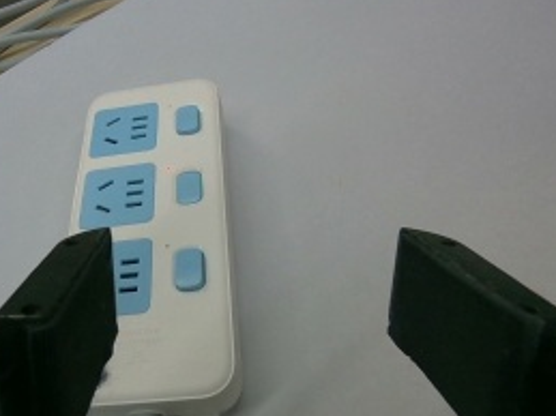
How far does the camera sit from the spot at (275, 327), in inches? Depth: 7.9 inches.
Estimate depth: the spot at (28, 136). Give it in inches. About 10.8 inches from the camera.
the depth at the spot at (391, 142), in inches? The depth is 10.2 inches.
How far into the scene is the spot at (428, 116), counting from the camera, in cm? The spot at (428, 116) sits about 27.1 centimeters away.
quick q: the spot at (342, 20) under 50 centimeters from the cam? Yes
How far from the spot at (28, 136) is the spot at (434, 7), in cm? I'd say 27.9 centimeters.
